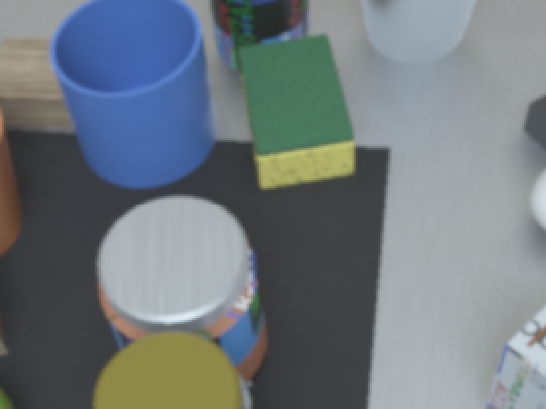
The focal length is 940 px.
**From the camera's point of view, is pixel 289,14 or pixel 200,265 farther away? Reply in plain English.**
Comparing how far pixel 200,265 and pixel 289,14 are from the camera, the farther is pixel 289,14.

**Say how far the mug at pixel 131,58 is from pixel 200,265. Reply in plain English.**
distance from the mug at pixel 131,58 to pixel 200,265 is roughly 0.227 m

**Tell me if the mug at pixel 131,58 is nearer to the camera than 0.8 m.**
Yes

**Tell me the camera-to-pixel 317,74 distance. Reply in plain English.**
The range from the camera to pixel 317,74 is 0.575 m.

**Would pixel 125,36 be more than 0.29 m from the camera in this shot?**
Yes

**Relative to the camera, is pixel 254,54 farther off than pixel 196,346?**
Yes

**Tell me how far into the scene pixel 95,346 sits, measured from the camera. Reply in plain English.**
Pixel 95,346 is at a depth of 0.510 m.

